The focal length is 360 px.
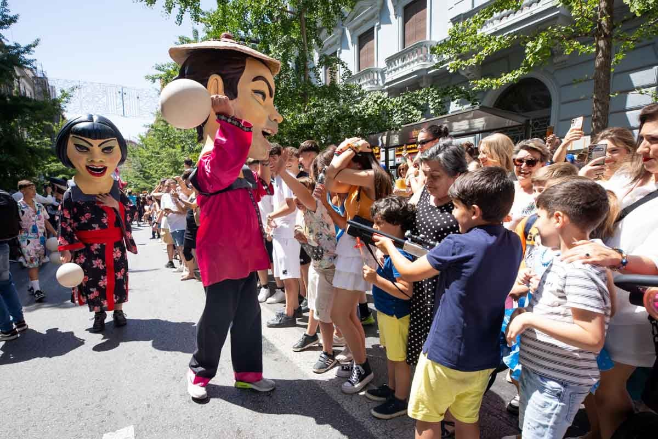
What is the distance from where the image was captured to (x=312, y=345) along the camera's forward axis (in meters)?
3.37

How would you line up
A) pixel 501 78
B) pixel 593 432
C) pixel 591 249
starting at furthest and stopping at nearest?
pixel 501 78 → pixel 593 432 → pixel 591 249

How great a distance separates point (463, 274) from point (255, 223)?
1601 millimetres

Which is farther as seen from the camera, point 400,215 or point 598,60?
point 598,60

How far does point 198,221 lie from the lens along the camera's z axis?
3117mm

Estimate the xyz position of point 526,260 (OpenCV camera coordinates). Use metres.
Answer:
(1.22, 0.25, 2.24)

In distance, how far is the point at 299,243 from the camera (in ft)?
13.1

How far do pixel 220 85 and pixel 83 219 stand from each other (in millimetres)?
2346

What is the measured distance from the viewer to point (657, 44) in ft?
23.0

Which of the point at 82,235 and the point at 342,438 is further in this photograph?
the point at 82,235

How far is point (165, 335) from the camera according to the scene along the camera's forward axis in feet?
12.5

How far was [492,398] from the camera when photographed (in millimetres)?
2559

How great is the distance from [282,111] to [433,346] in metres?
9.44

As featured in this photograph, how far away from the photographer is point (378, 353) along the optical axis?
10.7 ft

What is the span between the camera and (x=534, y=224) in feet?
7.64

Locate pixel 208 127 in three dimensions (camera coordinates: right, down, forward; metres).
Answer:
(-0.85, -0.65, 2.56)

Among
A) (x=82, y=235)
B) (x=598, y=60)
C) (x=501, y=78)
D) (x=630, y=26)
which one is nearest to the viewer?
(x=82, y=235)

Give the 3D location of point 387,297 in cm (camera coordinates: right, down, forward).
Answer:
(37, 49, 229)

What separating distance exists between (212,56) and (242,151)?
0.82 meters

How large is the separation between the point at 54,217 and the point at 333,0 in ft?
31.7

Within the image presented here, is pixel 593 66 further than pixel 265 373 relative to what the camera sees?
Yes

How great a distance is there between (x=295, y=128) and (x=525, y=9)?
6.25 meters

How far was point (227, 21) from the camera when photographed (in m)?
10.1
